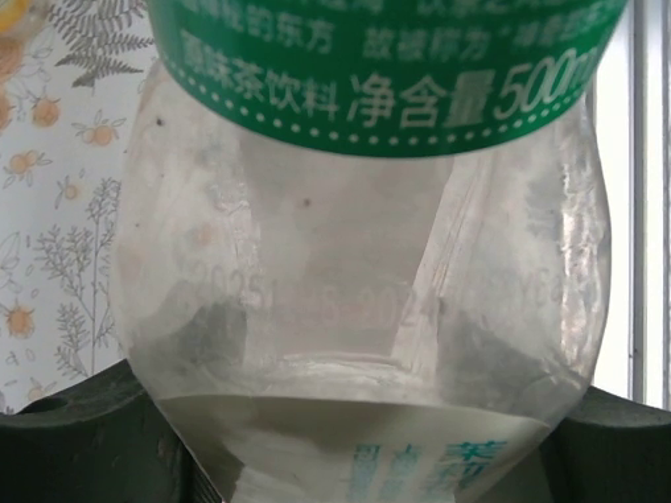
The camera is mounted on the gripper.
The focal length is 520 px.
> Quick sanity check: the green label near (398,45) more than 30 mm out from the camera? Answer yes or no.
yes
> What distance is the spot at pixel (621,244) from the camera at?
31 cm
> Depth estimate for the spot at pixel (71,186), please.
34 cm
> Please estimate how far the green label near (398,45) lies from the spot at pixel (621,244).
30 cm
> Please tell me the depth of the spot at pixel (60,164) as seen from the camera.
34 cm
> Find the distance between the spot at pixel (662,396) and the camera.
30 cm
